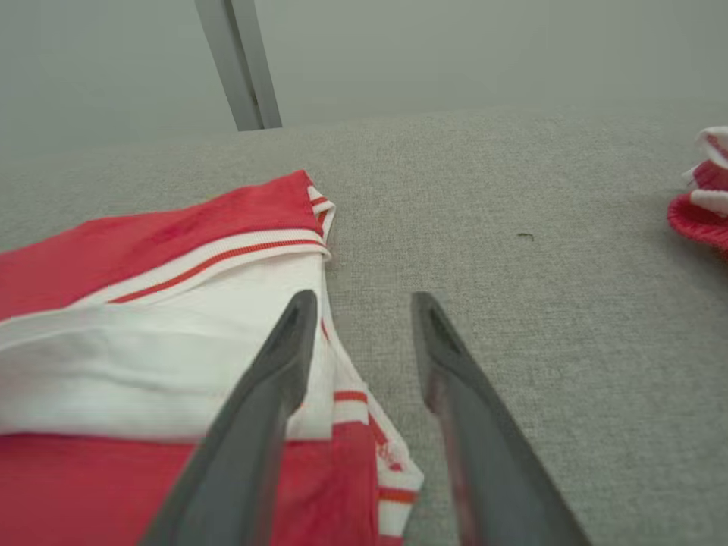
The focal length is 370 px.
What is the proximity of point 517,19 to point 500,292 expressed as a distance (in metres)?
0.531

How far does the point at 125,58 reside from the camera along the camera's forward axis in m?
0.537

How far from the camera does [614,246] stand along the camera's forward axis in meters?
0.177

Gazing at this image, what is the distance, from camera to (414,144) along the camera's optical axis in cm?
27.4

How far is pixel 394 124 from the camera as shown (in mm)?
306

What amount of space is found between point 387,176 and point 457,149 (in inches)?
2.24

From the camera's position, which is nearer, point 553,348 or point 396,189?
point 553,348

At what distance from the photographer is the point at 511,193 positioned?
0.214m

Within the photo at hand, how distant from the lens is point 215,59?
0.549m

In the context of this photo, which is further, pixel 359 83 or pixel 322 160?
pixel 359 83

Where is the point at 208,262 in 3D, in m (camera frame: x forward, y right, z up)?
(0.166, -0.070, 0.005)

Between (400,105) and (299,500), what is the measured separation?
595mm

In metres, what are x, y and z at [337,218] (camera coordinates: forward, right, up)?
(0.213, -0.015, 0.032)

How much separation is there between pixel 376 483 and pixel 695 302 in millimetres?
146

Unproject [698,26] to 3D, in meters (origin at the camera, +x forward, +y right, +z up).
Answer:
(0.521, 0.480, 0.353)

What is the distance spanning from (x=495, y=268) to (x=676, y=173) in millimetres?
143

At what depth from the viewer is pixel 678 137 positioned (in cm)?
25.6

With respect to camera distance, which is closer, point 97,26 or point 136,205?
point 136,205

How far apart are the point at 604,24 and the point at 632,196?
483 mm

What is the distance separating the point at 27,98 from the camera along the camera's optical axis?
56.5 cm

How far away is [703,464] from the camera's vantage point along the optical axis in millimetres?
111

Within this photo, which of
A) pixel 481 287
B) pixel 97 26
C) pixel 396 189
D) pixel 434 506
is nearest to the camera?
pixel 434 506

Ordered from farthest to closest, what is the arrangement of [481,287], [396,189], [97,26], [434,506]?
[97,26] > [396,189] > [481,287] > [434,506]
